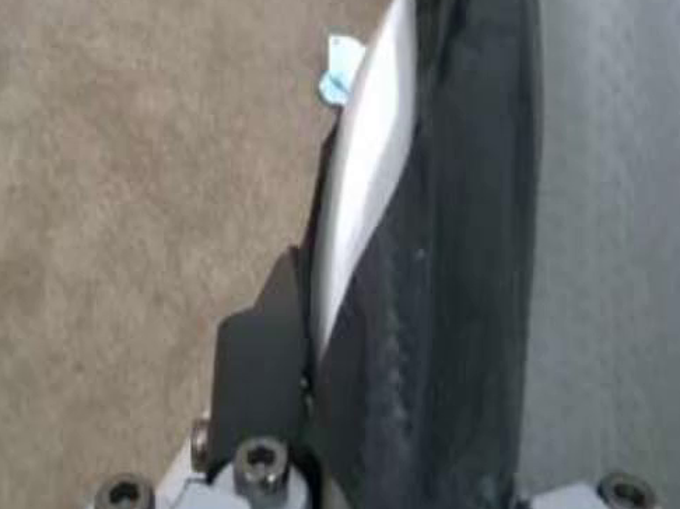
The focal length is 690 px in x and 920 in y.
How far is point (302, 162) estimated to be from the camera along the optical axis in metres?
0.784

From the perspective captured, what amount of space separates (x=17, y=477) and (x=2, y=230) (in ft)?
0.545

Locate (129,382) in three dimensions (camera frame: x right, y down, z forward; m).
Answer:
(-0.174, 0.079, 0.544)

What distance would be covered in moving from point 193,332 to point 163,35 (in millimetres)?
289

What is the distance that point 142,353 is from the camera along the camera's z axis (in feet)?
1.845

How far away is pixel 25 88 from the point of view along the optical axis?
622mm

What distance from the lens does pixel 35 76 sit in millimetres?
635

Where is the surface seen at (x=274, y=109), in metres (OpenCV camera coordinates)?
(-0.077, -0.126, 0.799)

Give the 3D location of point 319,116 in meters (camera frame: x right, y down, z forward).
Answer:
(-0.026, -0.125, 0.840)

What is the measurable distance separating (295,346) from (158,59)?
2.204 feet

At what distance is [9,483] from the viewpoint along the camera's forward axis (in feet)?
1.504

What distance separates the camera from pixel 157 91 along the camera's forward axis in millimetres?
713

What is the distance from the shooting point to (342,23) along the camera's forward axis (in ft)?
3.139

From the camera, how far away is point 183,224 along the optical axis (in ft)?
2.134

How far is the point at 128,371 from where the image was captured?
1.799 feet

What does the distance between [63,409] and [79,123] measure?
23.0 cm
